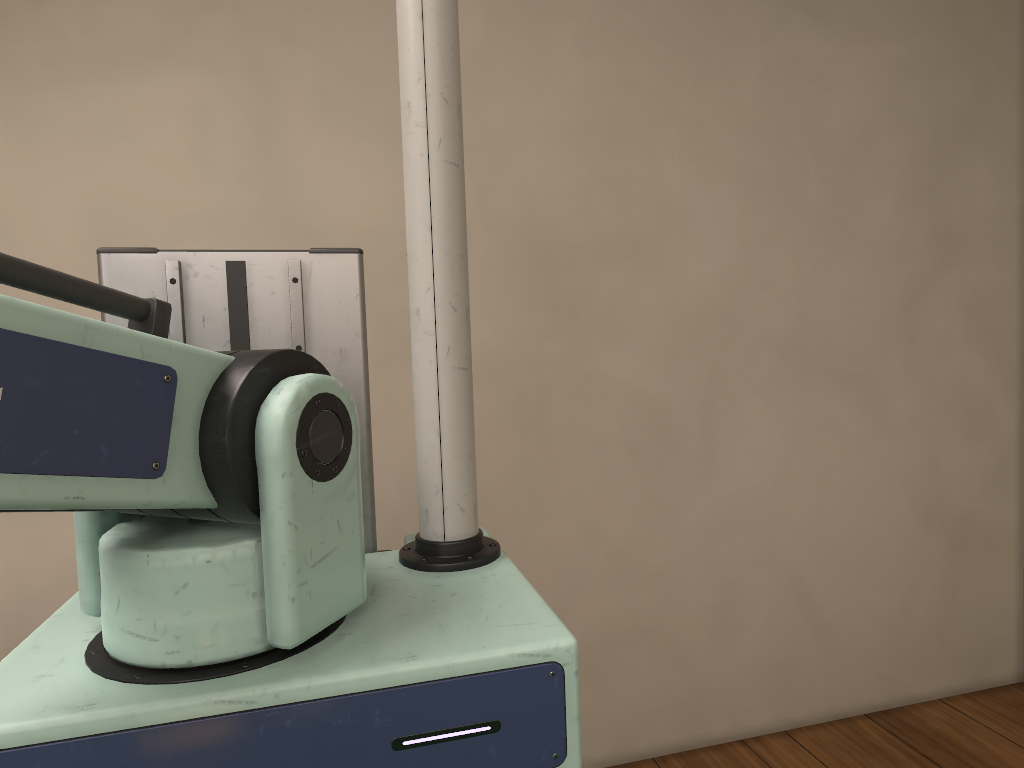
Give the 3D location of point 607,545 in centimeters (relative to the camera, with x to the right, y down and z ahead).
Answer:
(25.5, 43.2, 177.0)

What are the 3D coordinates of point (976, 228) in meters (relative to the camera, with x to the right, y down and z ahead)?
(1.424, -0.477, 2.031)

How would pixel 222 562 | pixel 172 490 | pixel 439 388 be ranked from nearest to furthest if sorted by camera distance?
pixel 172 490 → pixel 222 562 → pixel 439 388

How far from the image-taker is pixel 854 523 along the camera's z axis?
6.452ft

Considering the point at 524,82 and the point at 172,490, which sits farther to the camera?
the point at 524,82

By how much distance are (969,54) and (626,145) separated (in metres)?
1.170

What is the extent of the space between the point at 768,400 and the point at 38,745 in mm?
1821

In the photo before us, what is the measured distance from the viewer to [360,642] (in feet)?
1.365

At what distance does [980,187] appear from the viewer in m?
2.028

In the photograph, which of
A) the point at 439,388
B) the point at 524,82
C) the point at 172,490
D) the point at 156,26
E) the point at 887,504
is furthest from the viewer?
the point at 887,504

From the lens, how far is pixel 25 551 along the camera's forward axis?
1429 millimetres

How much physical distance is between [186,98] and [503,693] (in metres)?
1.527

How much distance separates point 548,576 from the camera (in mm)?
1732

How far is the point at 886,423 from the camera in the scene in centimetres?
198.0

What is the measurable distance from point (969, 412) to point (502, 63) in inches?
68.58

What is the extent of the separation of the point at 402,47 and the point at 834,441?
1788 millimetres

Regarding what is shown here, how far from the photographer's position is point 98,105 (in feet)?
4.680

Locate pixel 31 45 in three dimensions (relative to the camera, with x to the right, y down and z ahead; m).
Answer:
(-1.009, -0.711, 1.391)

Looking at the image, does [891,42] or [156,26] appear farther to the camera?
[891,42]

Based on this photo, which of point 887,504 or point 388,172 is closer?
point 388,172

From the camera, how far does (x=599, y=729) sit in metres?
1.788

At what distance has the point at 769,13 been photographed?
1.821 meters

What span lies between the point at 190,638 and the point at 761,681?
6.278 feet
